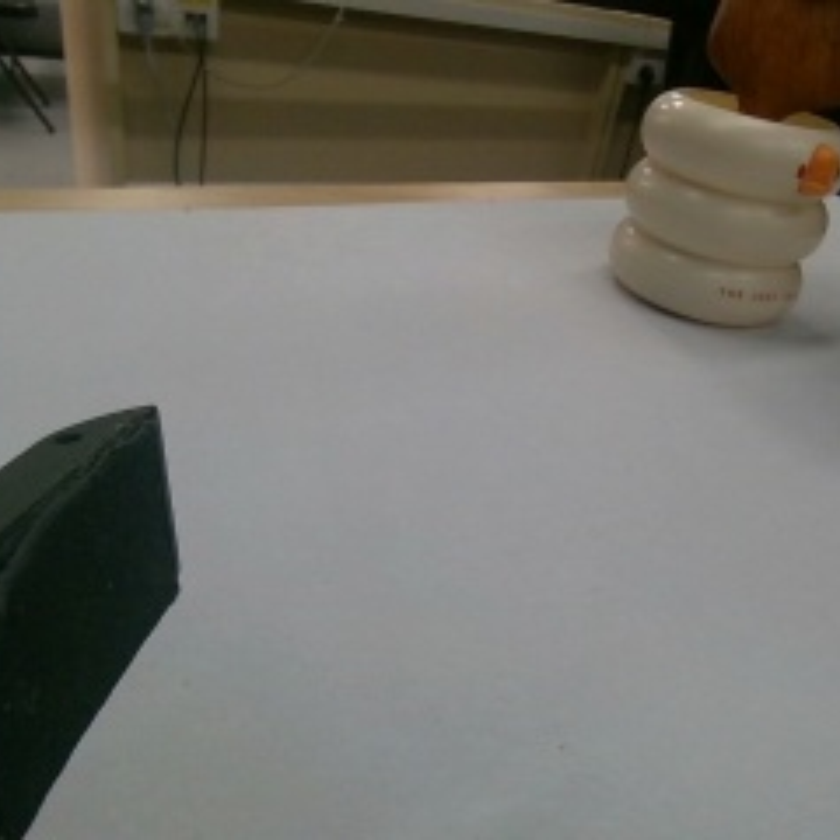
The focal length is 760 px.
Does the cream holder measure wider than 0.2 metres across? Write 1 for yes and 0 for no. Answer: 0
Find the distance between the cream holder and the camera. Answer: 0.348 metres
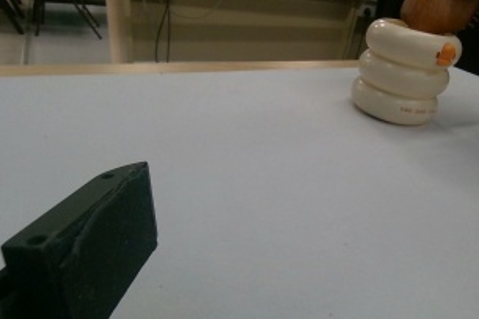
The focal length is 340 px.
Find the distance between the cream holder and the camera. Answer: 0.345 metres
